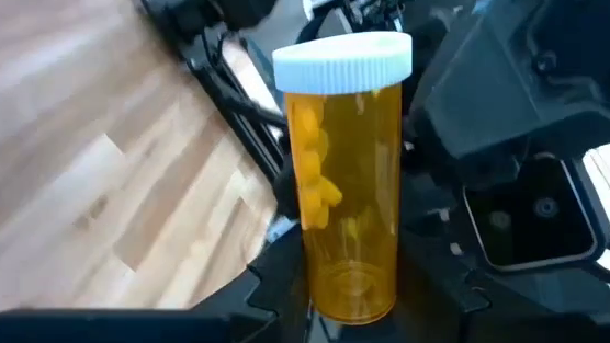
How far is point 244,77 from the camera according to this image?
2.133 ft

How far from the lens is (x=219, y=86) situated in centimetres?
60.2

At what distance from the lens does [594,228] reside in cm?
12.6

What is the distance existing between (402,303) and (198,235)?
47.5 cm

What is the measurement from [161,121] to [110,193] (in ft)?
0.448

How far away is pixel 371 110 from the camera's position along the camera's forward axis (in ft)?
0.234

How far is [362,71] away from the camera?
0.067 meters

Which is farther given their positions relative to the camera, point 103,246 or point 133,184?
point 133,184

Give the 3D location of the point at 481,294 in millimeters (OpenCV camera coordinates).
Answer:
(32, 22, 62)

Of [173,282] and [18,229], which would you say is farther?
[173,282]

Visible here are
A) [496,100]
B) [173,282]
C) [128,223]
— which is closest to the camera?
[496,100]

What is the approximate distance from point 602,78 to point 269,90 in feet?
2.032

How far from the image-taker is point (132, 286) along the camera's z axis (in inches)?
16.33

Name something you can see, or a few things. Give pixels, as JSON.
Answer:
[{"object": "clear amber pill bottle", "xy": [345, 187]}]

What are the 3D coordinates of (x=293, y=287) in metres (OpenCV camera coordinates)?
(-0.002, 0.023, 0.070)

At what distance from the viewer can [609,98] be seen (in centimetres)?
12.3

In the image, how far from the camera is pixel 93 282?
379mm

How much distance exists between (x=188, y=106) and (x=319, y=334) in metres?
2.137
